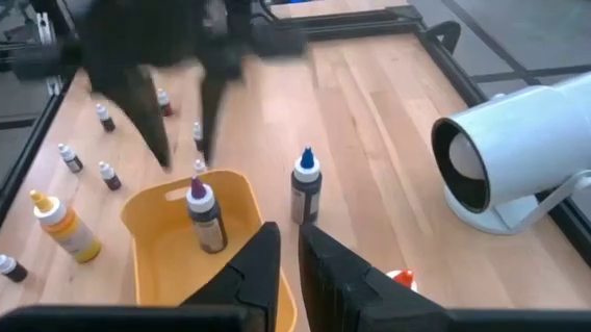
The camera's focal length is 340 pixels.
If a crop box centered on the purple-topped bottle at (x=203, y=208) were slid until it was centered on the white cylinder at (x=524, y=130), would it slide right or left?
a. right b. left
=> a
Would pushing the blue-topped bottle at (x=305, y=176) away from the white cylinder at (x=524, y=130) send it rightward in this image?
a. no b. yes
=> a
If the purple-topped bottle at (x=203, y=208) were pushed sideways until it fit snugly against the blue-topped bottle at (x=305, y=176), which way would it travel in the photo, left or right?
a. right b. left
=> a
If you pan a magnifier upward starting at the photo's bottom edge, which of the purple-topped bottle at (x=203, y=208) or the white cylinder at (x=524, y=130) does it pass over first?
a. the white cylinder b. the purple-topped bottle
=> b
